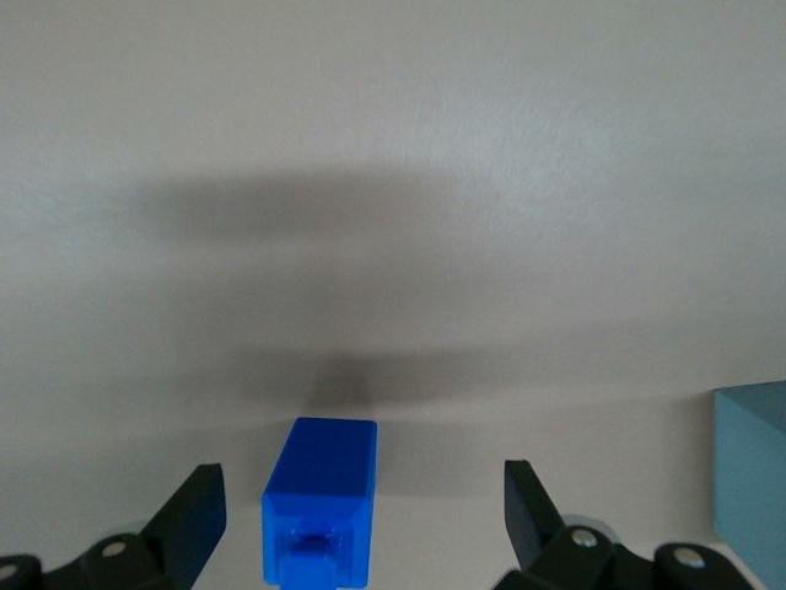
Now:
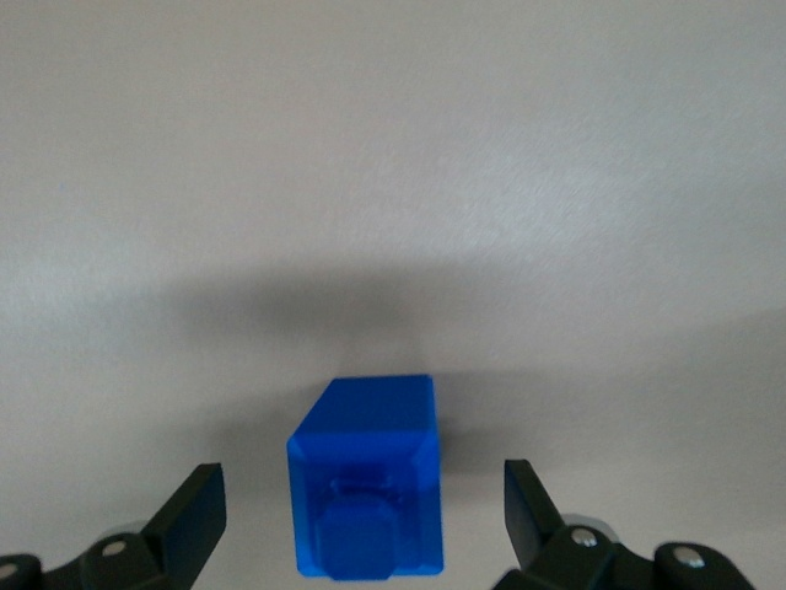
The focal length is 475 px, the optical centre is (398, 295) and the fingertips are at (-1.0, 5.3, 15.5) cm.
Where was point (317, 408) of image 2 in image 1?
[283, 457]
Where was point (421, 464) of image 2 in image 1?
[357, 521]
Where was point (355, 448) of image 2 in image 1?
[310, 507]
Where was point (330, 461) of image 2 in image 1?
[292, 515]
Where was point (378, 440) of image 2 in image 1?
[328, 503]
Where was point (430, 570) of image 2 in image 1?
[358, 586]
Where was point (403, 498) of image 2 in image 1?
[342, 542]
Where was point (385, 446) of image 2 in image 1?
[332, 508]
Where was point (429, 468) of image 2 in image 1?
[363, 523]
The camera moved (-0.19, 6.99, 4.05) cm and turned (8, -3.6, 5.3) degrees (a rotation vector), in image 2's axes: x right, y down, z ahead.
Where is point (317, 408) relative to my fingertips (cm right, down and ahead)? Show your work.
Match in image 1: (283, 457)
Lens distortion: small
Corrected for the turn = (283, 457) rotated by (-8, 3.6, -5.3) degrees = (327, 542)
Disparity in y = 542 - 408 = 134 px
Pixels from centre = 542 - 295 = 247 px
Depth = (focal length * move down - pixels from centre * move ahead) / disparity = (475 * 6.99 - 247 * 4.05) / 134 = (3320.25 - 1000.35) / 134 = 2319.9 / 134 = 17.3 cm
Right of the camera = (x - centre x) * depth / focal length = (317 - 398) * 17.3 / 475 = -3.0 cm
Down from the camera = (y - centre y) * depth / focal length = (408 - 295) * 17.3 / 475 = 4.1 cm
From the fingertips = (right, down, depth) - fingertips = (-3.0, 4.1, 17.3) - (-1.0, 5.3, 15.5) = (-2.0, -1.2, 1.8) cm
If I closed now, would that point be between the fingertips? no
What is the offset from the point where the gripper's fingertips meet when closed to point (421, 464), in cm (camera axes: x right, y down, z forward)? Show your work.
Match in image 1: (357, 521)
Lens distortion: small
Corrected for the turn = (357, 521) rotated by (-8, 3.6, -5.3) degrees = (411, 610)
Disparity in y = 610 - 464 = 146 px
Pixels from centre = 610 - 295 = 315 px
Depth = (focal length * move down - pixels from centre * move ahead) / disparity = (475 * 6.99 - 315 * 4.05) / 146 = (3320.25 - 1275.75) / 146 = 2044.5 / 146 = 14.0 cm
Right of the camera = (x - centre x) * depth / focal length = (421 - 398) * 14.0 / 475 = 0.7 cm
Down from the camera = (y - centre y) * depth / focal length = (464 - 295) * 14.0 / 475 = 5.0 cm
From the fingertips = (right, down, depth) - fingertips = (0.7, 5.0, 14.0) - (-1.0, 5.3, 15.5) = (1.7, -0.3, -1.5) cm
If I closed now, would that point be between the fingertips? yes
